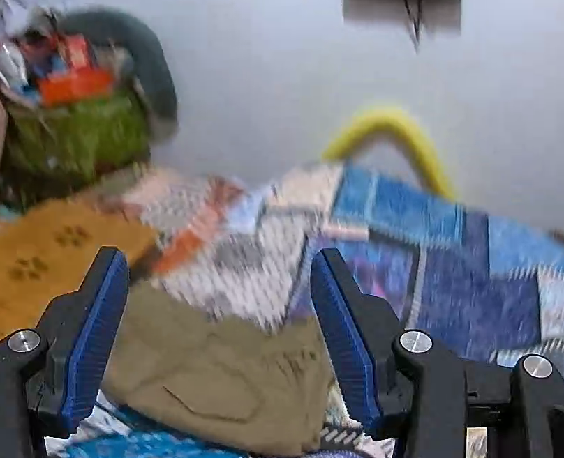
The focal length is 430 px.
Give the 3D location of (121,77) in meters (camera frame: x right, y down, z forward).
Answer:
(-0.630, -0.592, 1.544)

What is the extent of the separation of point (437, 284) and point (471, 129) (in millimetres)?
950

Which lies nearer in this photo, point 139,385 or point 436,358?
point 436,358

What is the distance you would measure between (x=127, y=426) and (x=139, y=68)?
57.46 inches

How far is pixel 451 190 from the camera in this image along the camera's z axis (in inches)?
61.19

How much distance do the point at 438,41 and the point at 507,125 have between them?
39.1 cm

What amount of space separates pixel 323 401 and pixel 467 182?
1309 mm

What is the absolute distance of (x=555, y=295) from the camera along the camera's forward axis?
0.566 metres

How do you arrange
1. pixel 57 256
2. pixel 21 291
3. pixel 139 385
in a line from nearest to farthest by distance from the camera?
pixel 139 385
pixel 21 291
pixel 57 256

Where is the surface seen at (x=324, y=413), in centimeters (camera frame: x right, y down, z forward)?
(4.9, 19.5, 42.3)

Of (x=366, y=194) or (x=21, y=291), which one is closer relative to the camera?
(x=21, y=291)

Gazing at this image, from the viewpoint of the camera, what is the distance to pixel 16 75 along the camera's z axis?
1.461 metres

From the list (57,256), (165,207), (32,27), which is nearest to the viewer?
(57,256)

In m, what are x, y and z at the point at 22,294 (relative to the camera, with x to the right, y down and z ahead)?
(-0.458, 0.137, 0.674)

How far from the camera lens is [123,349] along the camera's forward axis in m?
0.543

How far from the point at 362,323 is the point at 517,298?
24.58 inches

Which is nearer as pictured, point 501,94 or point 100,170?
point 501,94

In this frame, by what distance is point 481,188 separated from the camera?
1.511 meters

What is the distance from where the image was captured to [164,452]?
414mm

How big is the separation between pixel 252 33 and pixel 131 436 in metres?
1.438

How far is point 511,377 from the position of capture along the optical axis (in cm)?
8.3

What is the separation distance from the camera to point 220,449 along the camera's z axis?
411 mm

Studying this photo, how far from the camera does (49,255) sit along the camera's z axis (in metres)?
0.781
